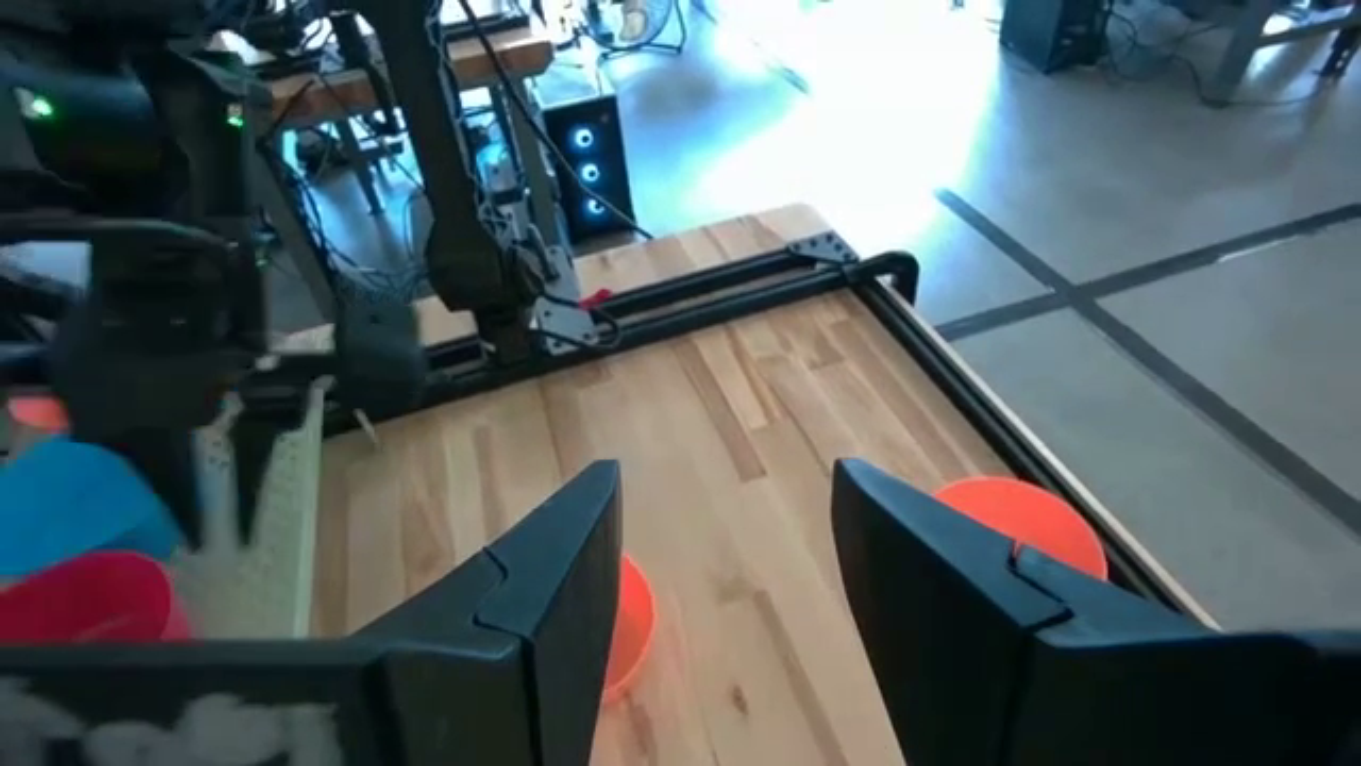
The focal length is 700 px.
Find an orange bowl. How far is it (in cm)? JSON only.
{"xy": [634, 618], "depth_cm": 50.0}
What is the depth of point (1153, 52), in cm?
313.5
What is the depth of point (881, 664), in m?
0.090
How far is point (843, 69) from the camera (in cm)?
339.3
